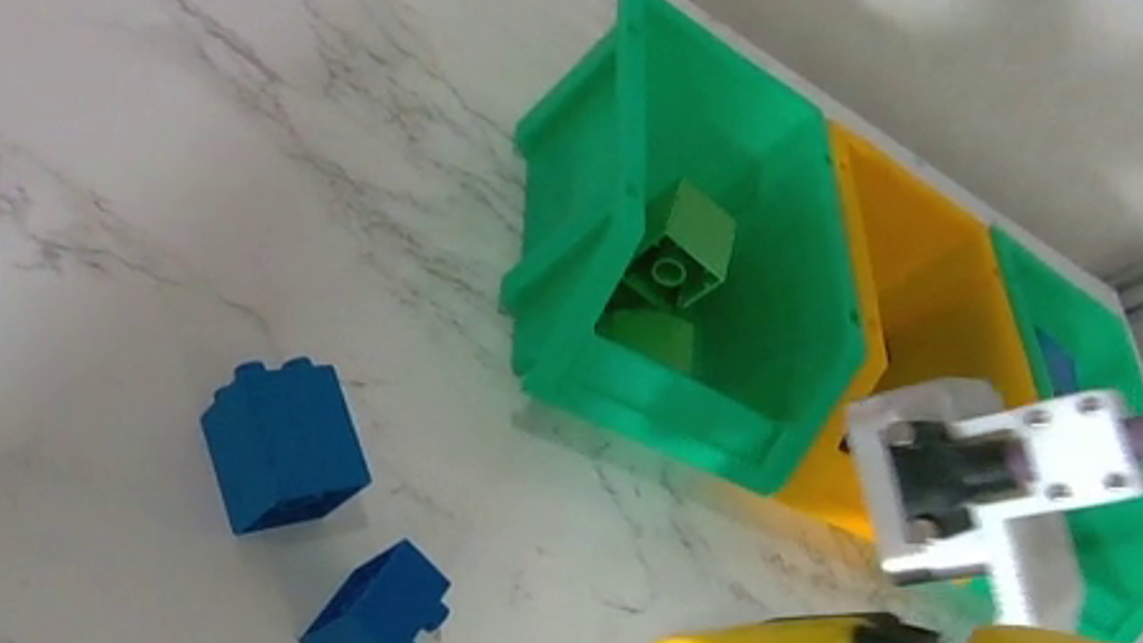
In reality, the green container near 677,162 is 17 centimeters wide.
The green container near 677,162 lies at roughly 47 centimeters from the camera.
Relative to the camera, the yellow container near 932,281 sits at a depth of 51 centimeters.
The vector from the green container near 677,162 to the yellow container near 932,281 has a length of 16 centimeters.
